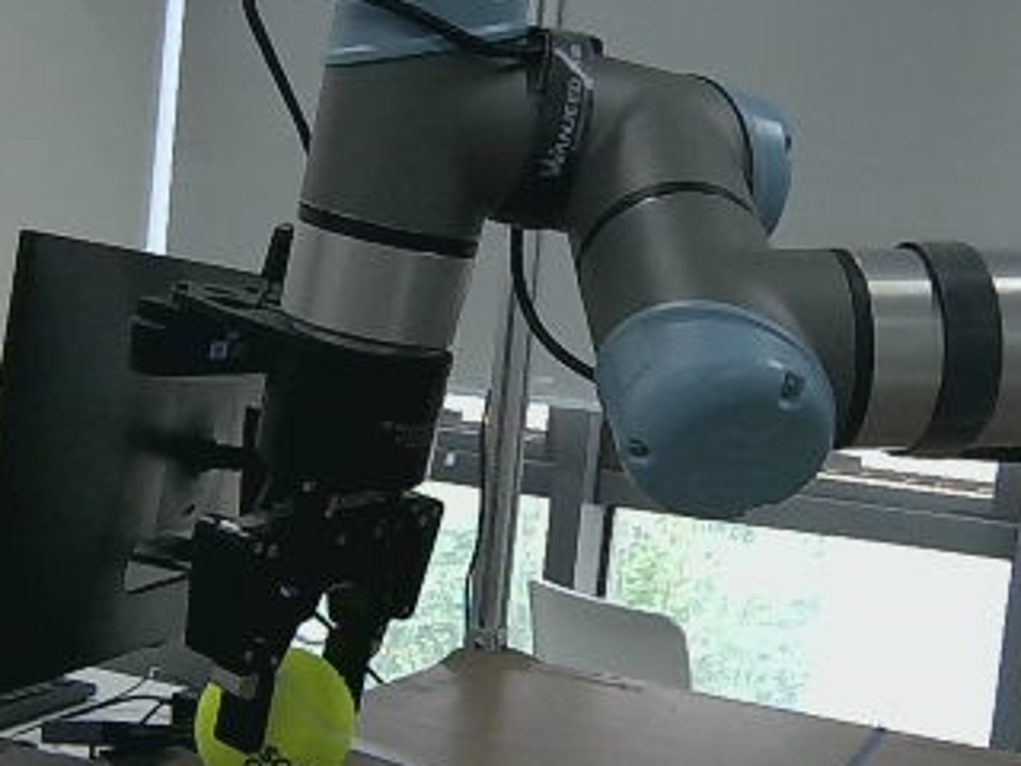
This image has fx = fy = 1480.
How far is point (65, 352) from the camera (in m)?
1.028
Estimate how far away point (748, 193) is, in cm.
56.1
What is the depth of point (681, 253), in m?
0.516
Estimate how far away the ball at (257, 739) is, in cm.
61.0
